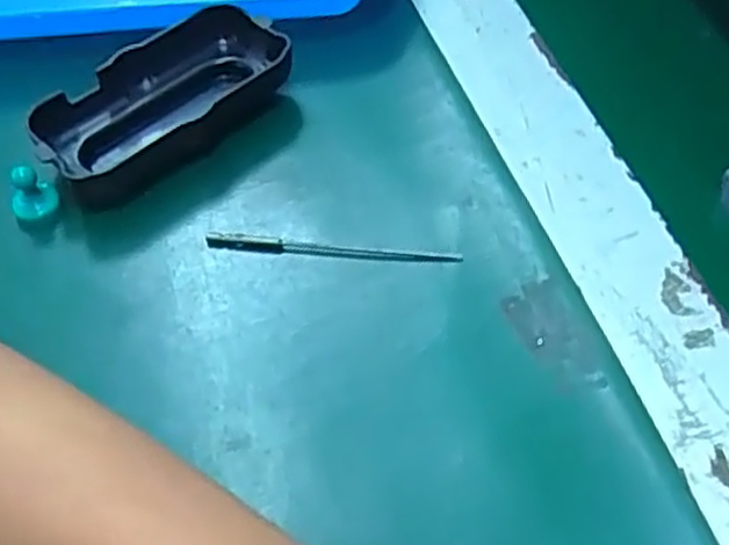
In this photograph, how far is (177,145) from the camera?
33.3 centimetres

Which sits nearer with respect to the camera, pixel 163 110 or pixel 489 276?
pixel 489 276

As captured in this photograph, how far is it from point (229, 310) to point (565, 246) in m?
0.13

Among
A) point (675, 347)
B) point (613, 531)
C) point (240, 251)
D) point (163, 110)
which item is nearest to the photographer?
point (613, 531)

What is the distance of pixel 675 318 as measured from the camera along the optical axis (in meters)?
0.30

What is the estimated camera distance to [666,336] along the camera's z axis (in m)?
0.29

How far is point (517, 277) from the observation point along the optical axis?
0.994 ft

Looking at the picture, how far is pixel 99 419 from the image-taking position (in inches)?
8.84

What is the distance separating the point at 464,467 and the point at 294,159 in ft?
0.51

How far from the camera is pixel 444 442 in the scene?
27.2 cm

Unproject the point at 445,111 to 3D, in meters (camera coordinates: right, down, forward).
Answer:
(0.035, -0.070, 0.359)

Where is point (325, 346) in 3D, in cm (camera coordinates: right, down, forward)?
(-1.4, 2.6, 29.6)

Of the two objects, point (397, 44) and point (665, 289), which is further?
point (397, 44)

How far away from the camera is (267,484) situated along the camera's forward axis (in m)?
0.27

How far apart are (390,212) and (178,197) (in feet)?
0.29

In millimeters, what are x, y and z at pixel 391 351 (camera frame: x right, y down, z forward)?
(10, 28, 293)

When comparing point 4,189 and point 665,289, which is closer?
point 665,289

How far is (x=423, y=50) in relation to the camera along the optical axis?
37.6 centimetres

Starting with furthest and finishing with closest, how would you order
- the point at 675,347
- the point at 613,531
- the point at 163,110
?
the point at 163,110, the point at 675,347, the point at 613,531

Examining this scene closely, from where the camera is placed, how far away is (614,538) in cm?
25.2

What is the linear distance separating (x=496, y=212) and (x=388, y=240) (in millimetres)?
44

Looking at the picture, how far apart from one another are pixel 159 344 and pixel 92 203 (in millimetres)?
73

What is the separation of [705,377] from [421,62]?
18.2 cm
